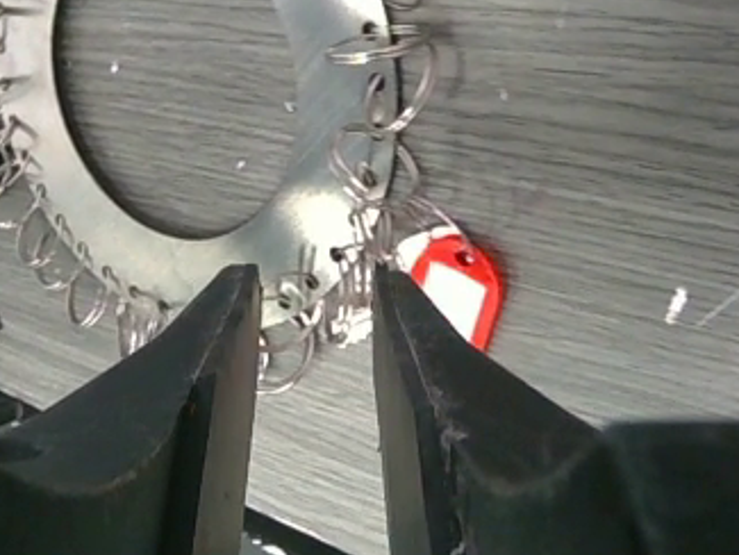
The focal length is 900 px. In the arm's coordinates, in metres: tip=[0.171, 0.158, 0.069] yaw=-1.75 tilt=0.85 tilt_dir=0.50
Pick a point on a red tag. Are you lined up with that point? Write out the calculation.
Red tag: pixel (453, 271)
Going straight down, the gripper lands at: (473, 207)
Offset right in the image ≈ -0.002 m
Offset up in the image ≈ -0.015 m
Image right, in the arm's axes = (cos(yaw), sin(yaw)) = (cos(-1.75), sin(-1.75)) = (-0.178, -0.984)
Image up, in the arm's axes = (-sin(yaw), cos(yaw)) = (0.984, -0.178)
Move = offset right * image right + offset up * image up = -0.002 * (-0.178, -0.984) + (-0.015) * (0.984, -0.178) = (-0.014, 0.005) m
Goal = tip + move = (0.171, 0.158) + (-0.014, 0.005) = (0.157, 0.163) m
Distance to move = sqrt((-0.014)^2 + 0.005^2) = 0.015 m
Lined up (within 0.02 m)? 0.015 < 0.02, so yes
